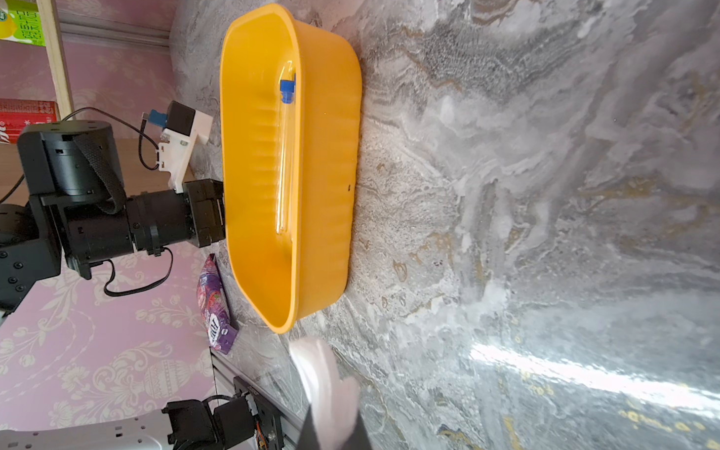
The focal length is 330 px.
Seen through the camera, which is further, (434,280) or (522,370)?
(434,280)

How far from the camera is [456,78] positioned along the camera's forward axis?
0.661 ft

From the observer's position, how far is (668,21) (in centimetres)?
13.4

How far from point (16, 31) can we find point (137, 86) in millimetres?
366

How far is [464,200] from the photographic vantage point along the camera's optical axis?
20.7 centimetres

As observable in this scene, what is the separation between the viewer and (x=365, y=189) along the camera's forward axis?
0.901 ft

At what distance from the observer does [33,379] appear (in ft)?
1.97

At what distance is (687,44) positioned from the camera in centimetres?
13.1

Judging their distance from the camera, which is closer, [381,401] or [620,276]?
[620,276]

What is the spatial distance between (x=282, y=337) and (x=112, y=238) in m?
0.23

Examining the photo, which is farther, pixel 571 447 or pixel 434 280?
pixel 434 280

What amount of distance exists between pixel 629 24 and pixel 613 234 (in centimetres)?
7.8

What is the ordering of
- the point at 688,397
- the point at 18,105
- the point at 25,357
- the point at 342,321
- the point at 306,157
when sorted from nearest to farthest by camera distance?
the point at 688,397
the point at 306,157
the point at 342,321
the point at 18,105
the point at 25,357

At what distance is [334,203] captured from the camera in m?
0.26

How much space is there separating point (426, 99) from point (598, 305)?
0.454ft

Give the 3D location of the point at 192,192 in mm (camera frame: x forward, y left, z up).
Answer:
(329, 174, 31)

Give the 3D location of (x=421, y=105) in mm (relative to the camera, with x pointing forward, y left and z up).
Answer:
(222, -39, 72)

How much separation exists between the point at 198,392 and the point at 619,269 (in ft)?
2.93

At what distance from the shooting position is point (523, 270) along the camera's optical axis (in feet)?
0.61

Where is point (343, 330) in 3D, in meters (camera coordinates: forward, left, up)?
(0.324, 0.017, -0.096)

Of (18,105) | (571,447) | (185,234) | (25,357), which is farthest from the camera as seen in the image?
(25,357)

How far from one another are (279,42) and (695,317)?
0.32 metres

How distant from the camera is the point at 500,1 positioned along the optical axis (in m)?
0.18
